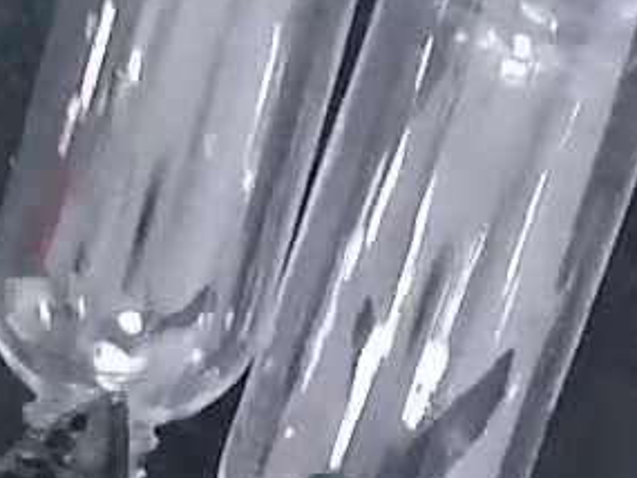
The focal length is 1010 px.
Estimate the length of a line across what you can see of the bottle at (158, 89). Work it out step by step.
Actual span ≈ 4.7 cm
Opposite edges: (43, 58), (319, 133)
Span in pixels = sqrt((319 - 43)^2 + (133 - 58)^2) = 286 px
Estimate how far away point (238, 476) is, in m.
0.152
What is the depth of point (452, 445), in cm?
14.2
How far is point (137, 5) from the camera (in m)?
0.150
